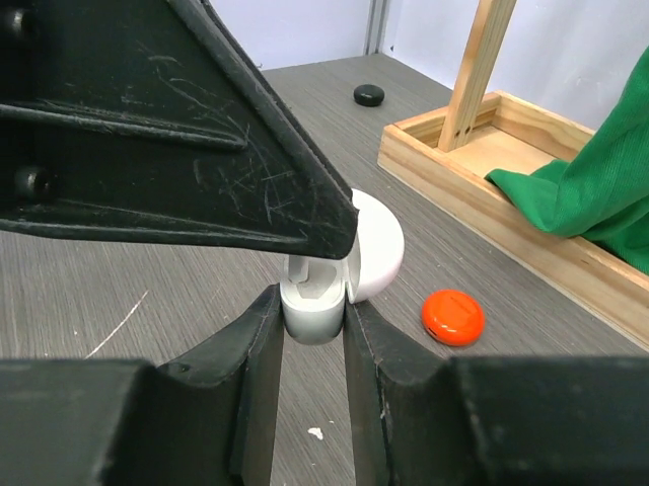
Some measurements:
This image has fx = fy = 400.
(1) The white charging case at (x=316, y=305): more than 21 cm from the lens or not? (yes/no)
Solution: no
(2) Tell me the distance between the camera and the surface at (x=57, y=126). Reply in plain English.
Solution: Depth: 8.0 cm.
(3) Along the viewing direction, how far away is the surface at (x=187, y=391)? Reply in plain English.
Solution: I'd estimate 4.3 cm.
